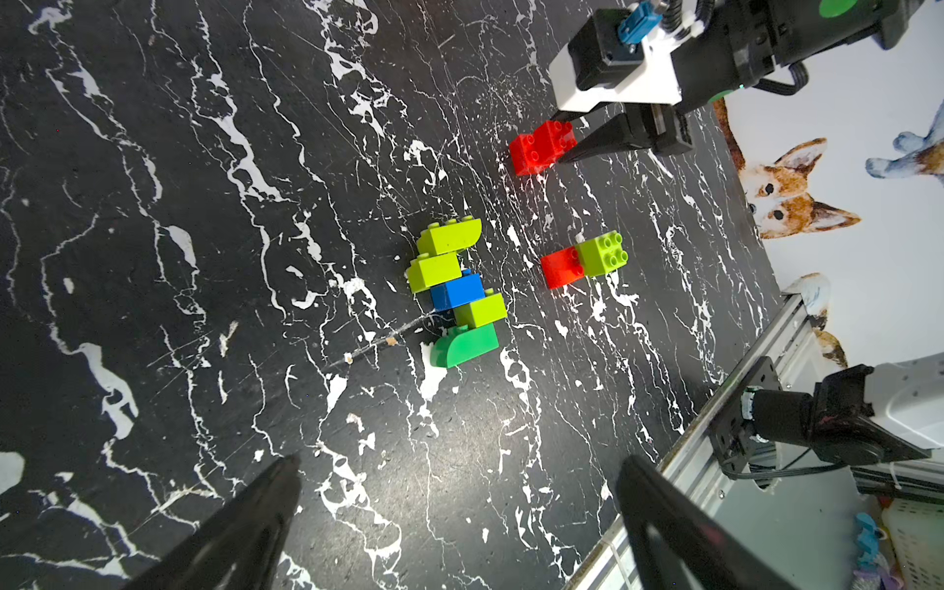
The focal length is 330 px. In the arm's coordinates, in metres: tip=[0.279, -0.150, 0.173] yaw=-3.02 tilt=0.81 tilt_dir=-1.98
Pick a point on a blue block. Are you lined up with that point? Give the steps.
Blue block: at (460, 291)
Where the gripper would land if lowered vertically: (356, 409)
Offset right in the picture: about 0.065 m
Offset up in the picture: about 0.078 m
Picture right, in the arm's axes = (cos(yaw), sin(yaw)) = (cos(-3.02), sin(-3.02)) = (-0.993, -0.121)
Picture up, in the arm's axes = (-sin(yaw), cos(yaw)) = (0.121, -0.993)
Move = offset right * picture right + offset up * picture up = 0.065 * (-0.993, -0.121) + 0.078 * (0.121, -0.993) = (-0.055, -0.085) m
New position = tip + move = (0.279, -0.150) + (-0.055, -0.085) = (0.224, -0.235) m
Length of the move = sqrt((-0.055)^2 + (-0.085)^2) = 0.101 m
Lined up (within 0.02 m)? 0.101 >= 0.02, so no
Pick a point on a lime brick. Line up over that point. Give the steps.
Lime brick: at (601, 252)
Where the gripper would land if lowered vertically: (356, 409)
Offset right in the picture: about 0.191 m
Offset up in the picture: about 0.117 m
Picture right, in the arm's axes = (cos(yaw), sin(yaw)) = (cos(-3.02), sin(-3.02)) = (-0.993, -0.121)
Picture up, in the arm's axes = (-sin(yaw), cos(yaw)) = (0.121, -0.993)
Move = offset right * picture right + offset up * picture up = 0.191 * (-0.993, -0.121) + 0.117 * (0.121, -0.993) = (-0.176, -0.139) m
New position = tip + move = (0.279, -0.150) + (-0.176, -0.139) = (0.103, -0.289) m
Length of the move = sqrt((-0.176)^2 + (-0.139)^2) = 0.224 m
Lined up to begin with (within 0.02 m)? 0.224 >= 0.02, so no
